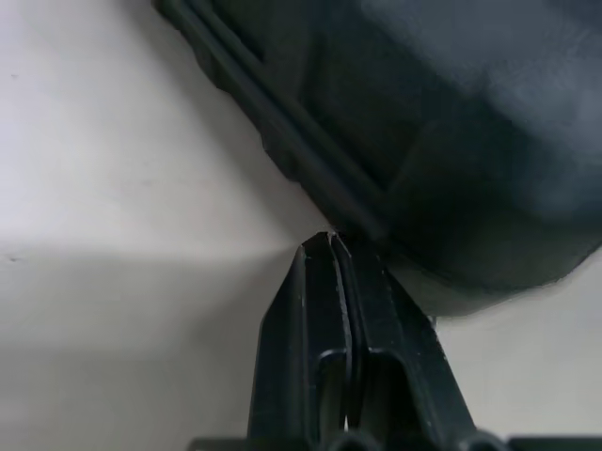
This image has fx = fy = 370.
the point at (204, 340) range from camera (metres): 0.090
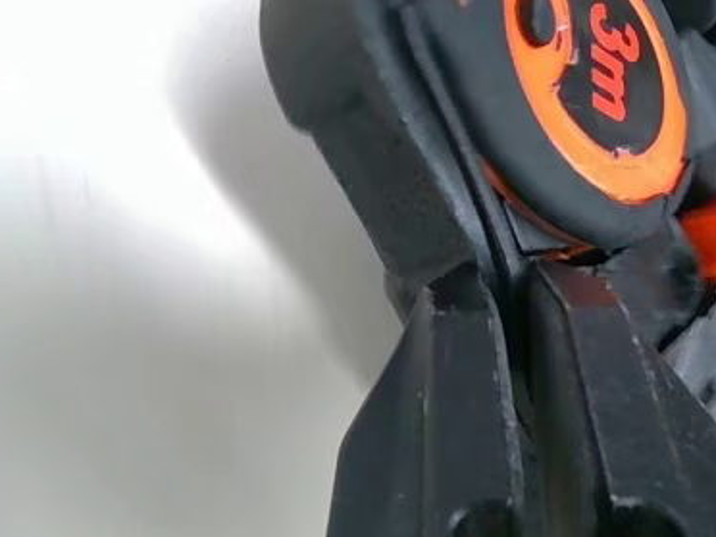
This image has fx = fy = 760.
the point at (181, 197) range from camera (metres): 0.140
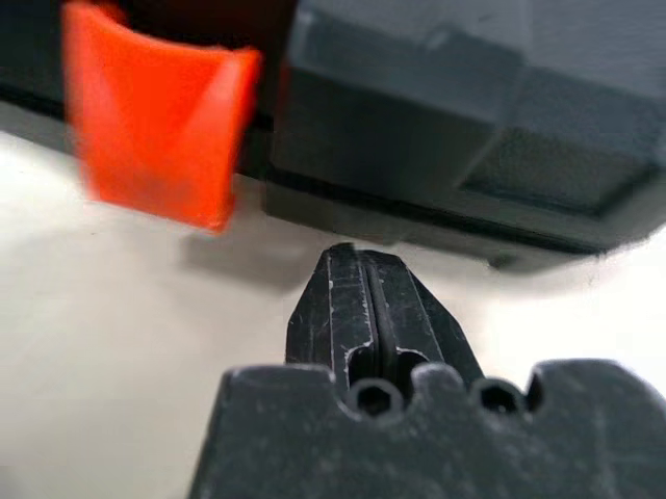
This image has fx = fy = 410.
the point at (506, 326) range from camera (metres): 0.120
